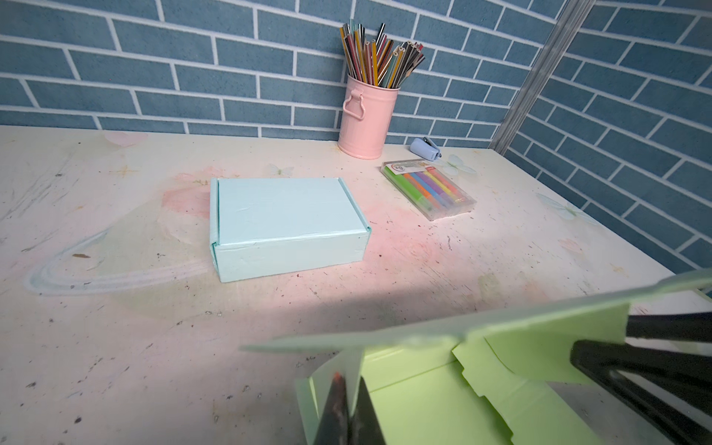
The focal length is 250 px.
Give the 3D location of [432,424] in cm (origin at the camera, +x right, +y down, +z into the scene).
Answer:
(6.5, 12.7, 18.7)

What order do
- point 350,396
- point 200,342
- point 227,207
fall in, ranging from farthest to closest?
point 227,207, point 200,342, point 350,396

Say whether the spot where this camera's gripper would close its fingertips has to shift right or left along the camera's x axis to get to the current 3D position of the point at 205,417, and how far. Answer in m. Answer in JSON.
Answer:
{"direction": "left", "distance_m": 0.092}

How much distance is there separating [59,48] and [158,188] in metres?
0.246

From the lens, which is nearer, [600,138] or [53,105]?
[53,105]

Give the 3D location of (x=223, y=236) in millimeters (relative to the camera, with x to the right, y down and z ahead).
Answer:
(-109, -5, 221)

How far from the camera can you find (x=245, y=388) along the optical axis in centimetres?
18.1

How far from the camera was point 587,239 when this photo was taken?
43.8 centimetres

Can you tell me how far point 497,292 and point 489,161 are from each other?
43.6 centimetres

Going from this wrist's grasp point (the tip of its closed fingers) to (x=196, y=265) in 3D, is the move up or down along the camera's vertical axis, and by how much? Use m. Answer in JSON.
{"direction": "up", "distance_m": 0.031}

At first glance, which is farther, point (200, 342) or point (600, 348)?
point (200, 342)

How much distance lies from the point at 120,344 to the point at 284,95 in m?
0.441

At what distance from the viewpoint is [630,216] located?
503 millimetres

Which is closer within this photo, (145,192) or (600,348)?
(600,348)

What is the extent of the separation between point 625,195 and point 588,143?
0.421ft

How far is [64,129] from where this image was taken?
40.1cm

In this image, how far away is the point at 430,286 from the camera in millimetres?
285

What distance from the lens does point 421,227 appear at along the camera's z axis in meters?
0.365

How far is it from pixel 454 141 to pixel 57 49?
773 millimetres

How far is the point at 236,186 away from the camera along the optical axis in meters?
0.275

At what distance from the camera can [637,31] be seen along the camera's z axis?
1.559 feet

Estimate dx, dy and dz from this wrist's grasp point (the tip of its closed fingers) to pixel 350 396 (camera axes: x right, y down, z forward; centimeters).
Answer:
(0.2, -0.5, -1.5)

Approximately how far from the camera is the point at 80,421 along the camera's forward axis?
152 millimetres

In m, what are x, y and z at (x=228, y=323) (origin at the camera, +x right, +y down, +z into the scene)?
(-0.100, 0.063, 0.212)

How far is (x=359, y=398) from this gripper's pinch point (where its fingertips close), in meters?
0.015

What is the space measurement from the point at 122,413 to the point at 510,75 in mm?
859

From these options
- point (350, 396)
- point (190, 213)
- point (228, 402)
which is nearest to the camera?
point (350, 396)
